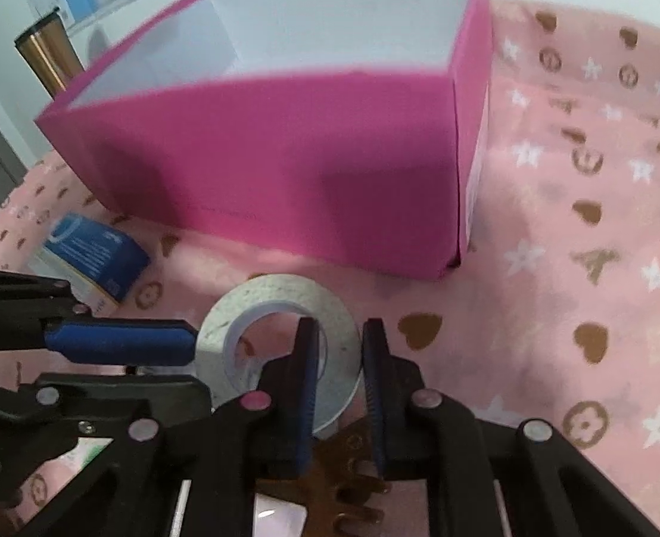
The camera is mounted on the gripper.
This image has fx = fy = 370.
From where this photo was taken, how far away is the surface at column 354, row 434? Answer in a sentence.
The distance from the camera to the surface at column 354, row 434 is 12.7 centimeters.
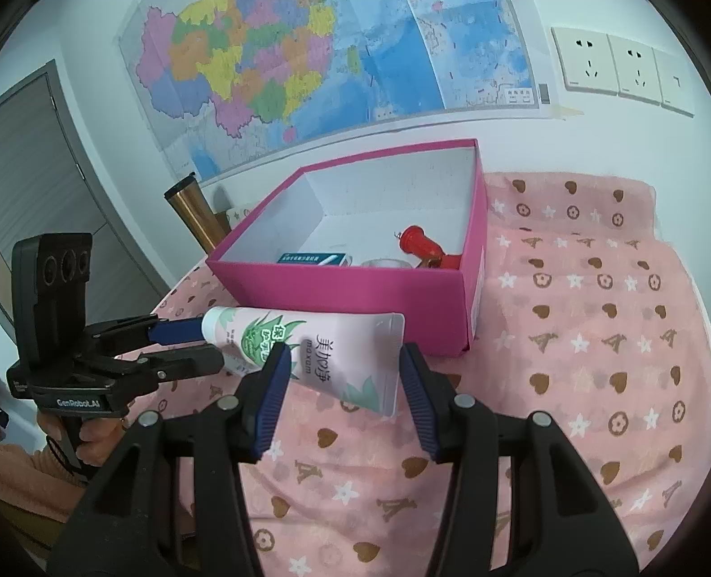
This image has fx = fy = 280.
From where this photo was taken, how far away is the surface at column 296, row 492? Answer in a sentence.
The distance from the camera to the surface at column 296, row 492 is 17.5 centimeters.
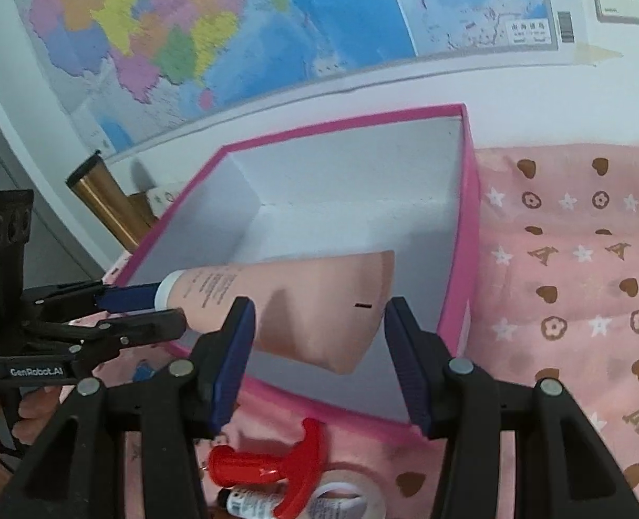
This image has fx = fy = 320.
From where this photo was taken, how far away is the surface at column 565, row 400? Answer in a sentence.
The distance from the camera to the surface at column 565, row 400 is 5.9 centimeters.
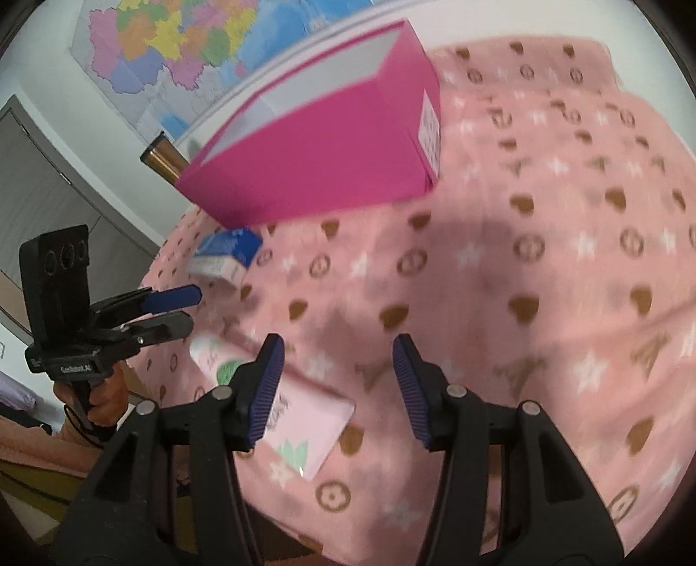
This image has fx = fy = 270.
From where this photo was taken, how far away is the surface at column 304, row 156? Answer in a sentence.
The distance from the camera to the surface at column 304, row 156 is 19.5 centimeters.
